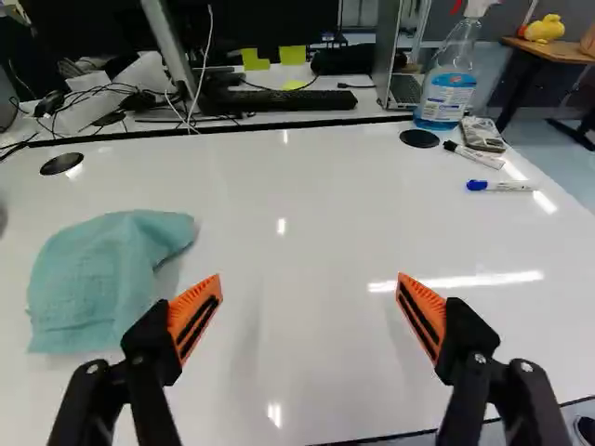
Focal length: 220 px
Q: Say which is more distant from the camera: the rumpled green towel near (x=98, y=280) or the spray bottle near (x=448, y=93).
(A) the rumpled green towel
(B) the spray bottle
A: B
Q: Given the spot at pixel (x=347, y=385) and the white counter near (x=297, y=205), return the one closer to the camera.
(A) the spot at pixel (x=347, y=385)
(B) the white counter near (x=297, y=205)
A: A
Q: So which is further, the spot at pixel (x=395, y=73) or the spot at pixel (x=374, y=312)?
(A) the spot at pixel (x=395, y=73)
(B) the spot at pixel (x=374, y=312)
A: A
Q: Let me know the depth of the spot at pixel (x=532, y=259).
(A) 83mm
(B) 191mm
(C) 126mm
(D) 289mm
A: D
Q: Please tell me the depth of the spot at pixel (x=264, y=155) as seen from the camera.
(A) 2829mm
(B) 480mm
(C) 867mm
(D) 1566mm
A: B
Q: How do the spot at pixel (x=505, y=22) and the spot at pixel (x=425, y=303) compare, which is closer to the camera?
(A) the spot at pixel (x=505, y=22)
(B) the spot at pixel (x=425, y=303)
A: B
